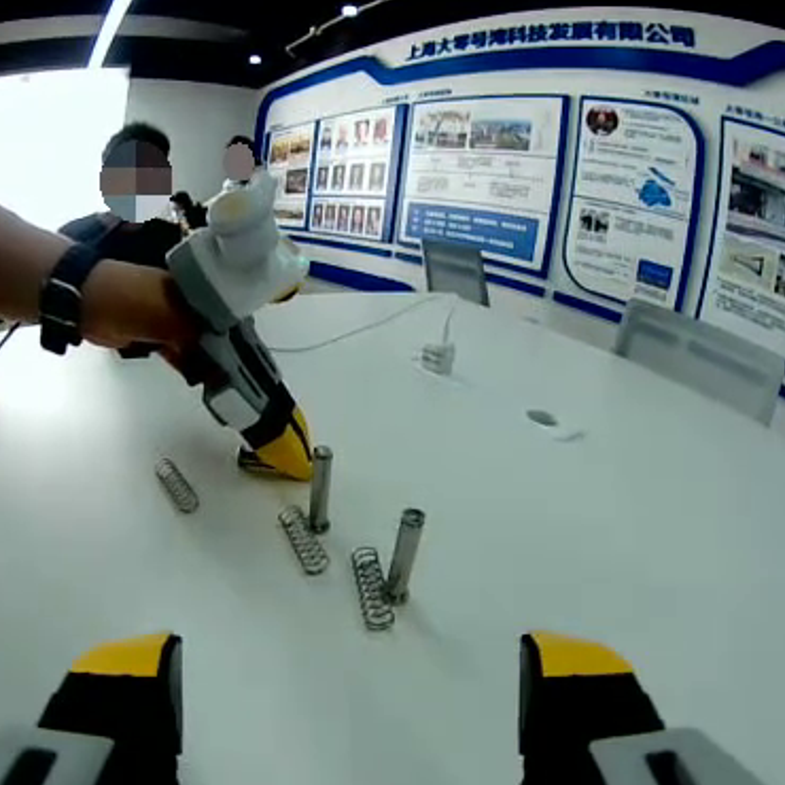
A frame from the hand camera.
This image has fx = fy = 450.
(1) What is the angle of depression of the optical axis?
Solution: ~21°
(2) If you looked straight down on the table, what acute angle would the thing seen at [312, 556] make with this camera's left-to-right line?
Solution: ~60°
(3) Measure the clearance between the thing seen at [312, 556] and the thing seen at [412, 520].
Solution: ~38mm
